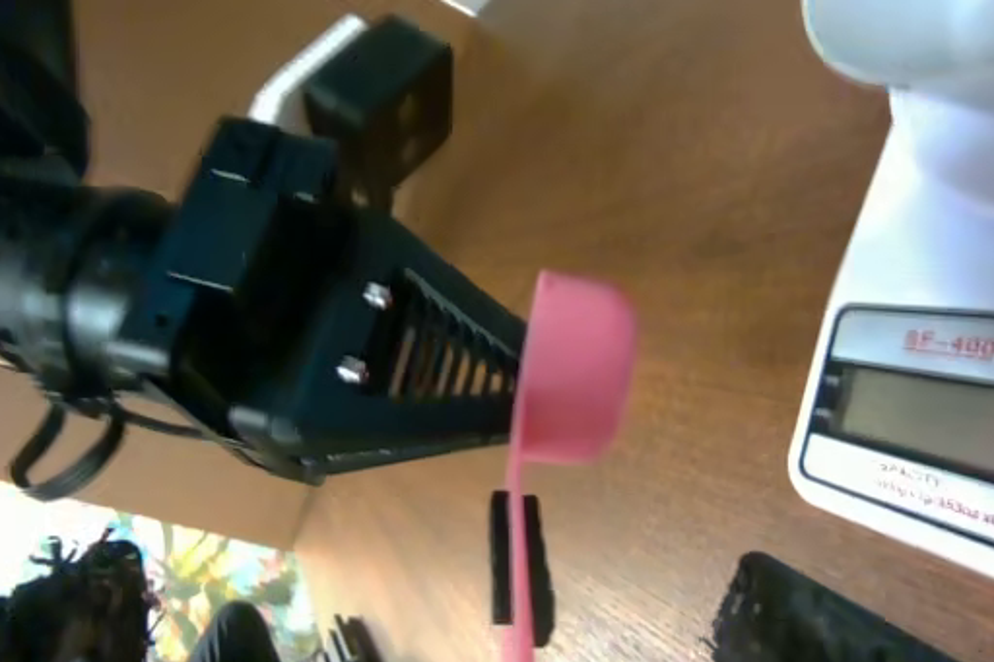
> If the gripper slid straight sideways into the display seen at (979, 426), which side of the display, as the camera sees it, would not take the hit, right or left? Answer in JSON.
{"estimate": "right"}
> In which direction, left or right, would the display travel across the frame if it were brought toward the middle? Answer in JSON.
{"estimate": "left"}
